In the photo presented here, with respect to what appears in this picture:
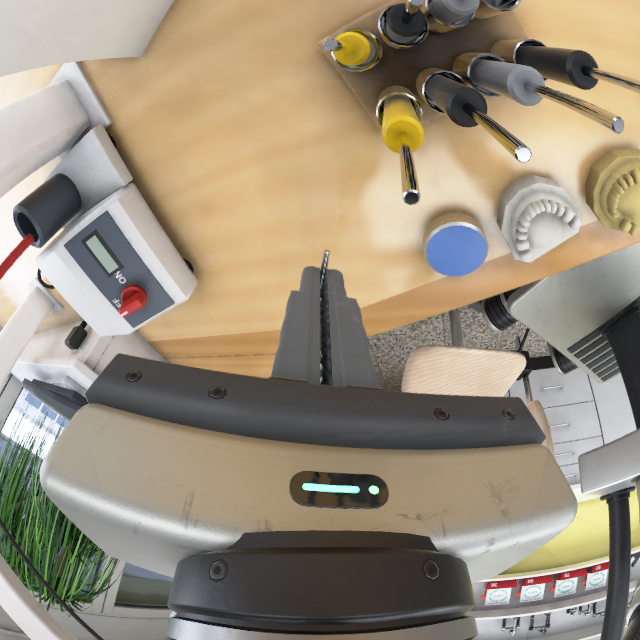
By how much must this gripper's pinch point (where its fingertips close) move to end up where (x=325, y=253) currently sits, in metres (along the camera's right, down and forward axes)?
(0.003, -0.016, -0.024)

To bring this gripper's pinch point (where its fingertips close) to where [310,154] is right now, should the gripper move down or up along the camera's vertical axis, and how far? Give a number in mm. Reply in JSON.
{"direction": "up", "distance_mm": 97}

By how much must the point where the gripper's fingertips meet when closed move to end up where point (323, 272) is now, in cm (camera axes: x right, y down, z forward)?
(0.2, -0.6, -1.3)

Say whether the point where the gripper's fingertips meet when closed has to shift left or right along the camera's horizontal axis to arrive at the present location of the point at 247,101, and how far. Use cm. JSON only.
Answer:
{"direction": "left", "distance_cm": 5.2}

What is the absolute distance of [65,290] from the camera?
259mm

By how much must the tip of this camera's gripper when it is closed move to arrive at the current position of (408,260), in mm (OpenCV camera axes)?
(77, -28, 51)

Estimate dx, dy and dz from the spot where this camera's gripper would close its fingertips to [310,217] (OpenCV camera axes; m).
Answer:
(-0.008, -0.061, 0.038)

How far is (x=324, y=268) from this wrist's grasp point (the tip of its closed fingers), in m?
0.018

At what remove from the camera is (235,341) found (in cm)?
41.6

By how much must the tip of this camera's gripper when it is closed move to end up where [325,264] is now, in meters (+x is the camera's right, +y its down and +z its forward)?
(0.003, -0.010, -0.018)

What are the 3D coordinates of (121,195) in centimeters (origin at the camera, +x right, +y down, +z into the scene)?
(-17.5, -11.0, 21.5)

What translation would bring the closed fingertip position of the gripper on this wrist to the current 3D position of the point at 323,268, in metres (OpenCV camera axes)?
(0.002, -0.008, -0.016)

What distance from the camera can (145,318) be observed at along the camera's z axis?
0.291m

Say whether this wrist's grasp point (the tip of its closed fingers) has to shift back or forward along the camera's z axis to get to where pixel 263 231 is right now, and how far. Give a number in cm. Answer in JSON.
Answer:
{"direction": "forward", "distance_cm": 5.8}

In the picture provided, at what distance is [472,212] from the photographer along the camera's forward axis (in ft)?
0.683

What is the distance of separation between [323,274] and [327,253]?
0.017 meters

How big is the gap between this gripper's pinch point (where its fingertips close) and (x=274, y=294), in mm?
129

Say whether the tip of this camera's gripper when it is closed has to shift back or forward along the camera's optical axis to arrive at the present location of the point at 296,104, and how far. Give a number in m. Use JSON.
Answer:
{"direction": "back", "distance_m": 0.033}
